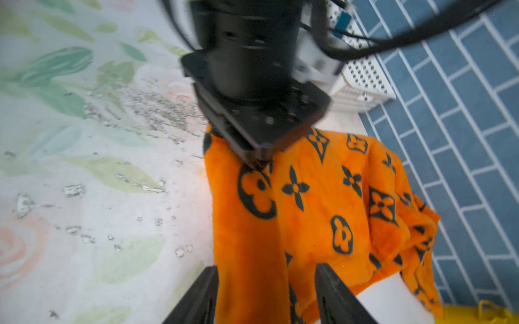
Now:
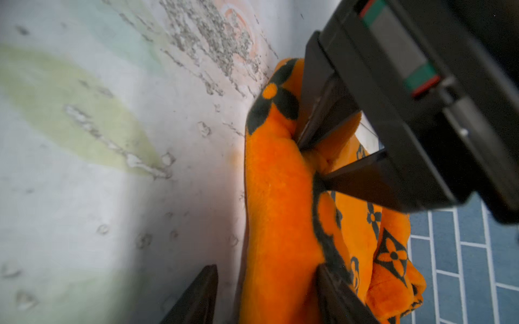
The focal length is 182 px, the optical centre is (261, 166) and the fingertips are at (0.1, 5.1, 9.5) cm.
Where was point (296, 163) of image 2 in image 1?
[229, 161]
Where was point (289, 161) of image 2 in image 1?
[224, 162]
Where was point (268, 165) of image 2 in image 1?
[214, 167]
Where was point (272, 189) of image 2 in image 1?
[218, 178]
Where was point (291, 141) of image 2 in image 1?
[227, 150]
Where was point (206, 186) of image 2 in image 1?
[186, 190]
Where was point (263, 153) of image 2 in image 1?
[211, 162]
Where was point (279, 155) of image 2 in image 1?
[219, 160]
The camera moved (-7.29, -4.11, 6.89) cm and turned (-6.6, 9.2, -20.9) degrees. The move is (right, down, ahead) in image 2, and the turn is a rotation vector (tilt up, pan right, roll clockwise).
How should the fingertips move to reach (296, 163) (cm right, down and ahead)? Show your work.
In image 1: (229, 161)
Lens distortion: small
With the camera's turn undone = (229, 161) rotated by (6.6, -9.2, 20.9) degrees = (206, 122)
Parallax in x = 206 − 296 = -90 px
Pixels from centre = 206 − 261 = -55 px
Depth = (focal length × move right − pixels from centre × move ahead) ÷ parallax = (182 × (-7.29) − (-55) × 6.89) ÷ (-90) = (-1326.78 − (-378.95)) ÷ (-90) = -947.83 ÷ (-90) = 10.5 cm
Right of the camera = (x − centre x) × depth ÷ focal length = (296 − 261) × 10.5 ÷ 182 = 2.0 cm
Down from the camera = (y − centre y) × depth ÷ focal length = (163 − 166) × 10.5 ÷ 182 = -0.2 cm
From the fingertips = (right, down, depth) − fingertips = (2.0, -0.2, 10.5) − (0.1, 5.1, 9.5) = (1.9, -5.3, 1.0) cm
Between the fingers? no
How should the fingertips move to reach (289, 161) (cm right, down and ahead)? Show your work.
In image 1: (224, 162)
Lens distortion: small
With the camera's turn undone = (224, 162) rotated by (6.6, -9.2, 20.9) degrees = (200, 121)
Parallax in x = 200 − 289 = -89 px
Pixels from centre = 200 − 261 = -61 px
Depth = (focal length × move right − pixels from centre × move ahead) ÷ parallax = (182 × (-7.29) − (-61) × 6.89) ÷ (-89) = (-1326.78 − (-420.29)) ÷ (-89) = -906.49 ÷ (-89) = 10.2 cm
Right of the camera = (x − centre x) × depth ÷ focal length = (289 − 261) × 10.2 ÷ 182 = 1.6 cm
Down from the camera = (y − centre y) × depth ÷ focal length = (161 − 166) × 10.2 ÷ 182 = -0.3 cm
From the fingertips = (right, down, depth) − fingertips = (1.6, -0.3, 10.2) − (0.1, 5.1, 9.5) = (1.5, -5.4, 0.7) cm
Between the fingers? no
